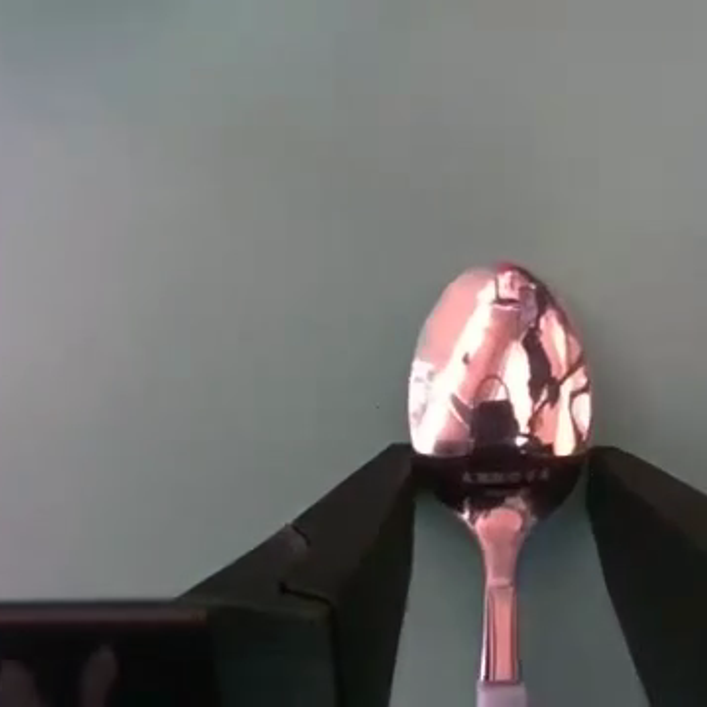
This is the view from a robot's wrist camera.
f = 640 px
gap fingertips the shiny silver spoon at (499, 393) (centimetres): 2.1
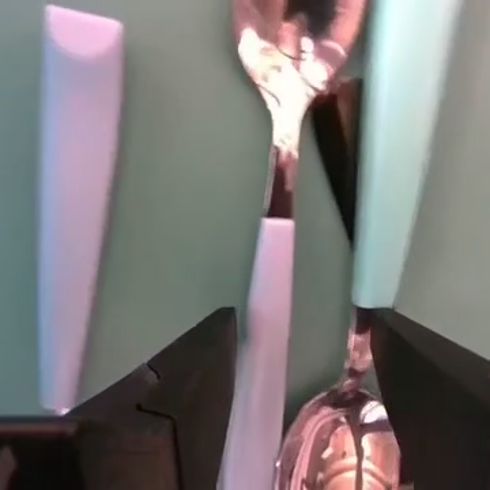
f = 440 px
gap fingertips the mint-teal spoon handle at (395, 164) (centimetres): 4.4
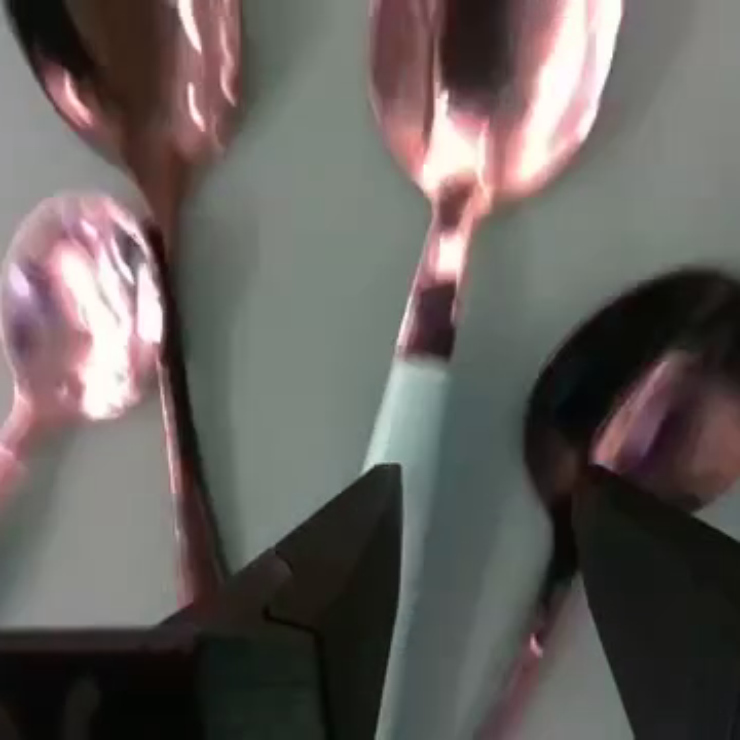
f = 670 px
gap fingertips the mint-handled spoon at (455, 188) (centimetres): 5.3
